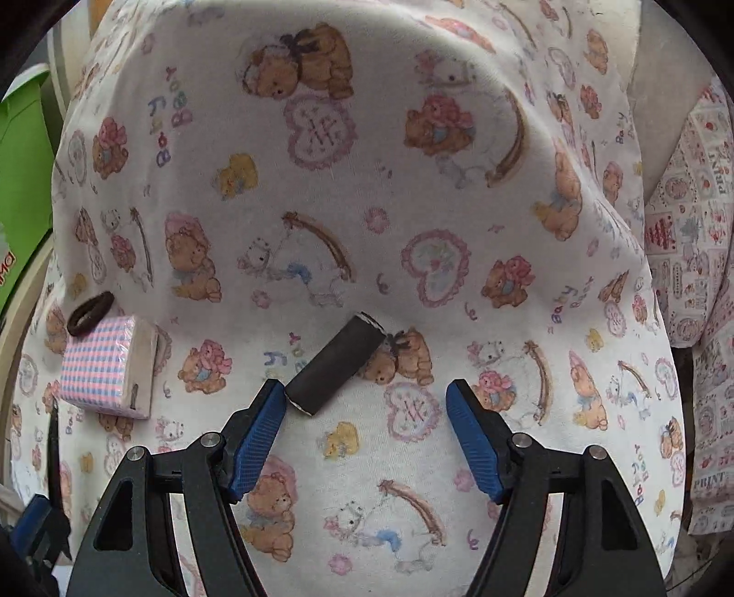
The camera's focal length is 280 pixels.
- the bear-print cloth seen at (367, 183) depth (from camera) (mm): 97
- the point at (142, 378) z-depth (mm): 112
- 3D dist the point at (543, 438) to the bear-print cloth seen at (367, 183) (mm): 138
- farther of the point at (470, 484) and the point at (575, 286): point at (575, 286)
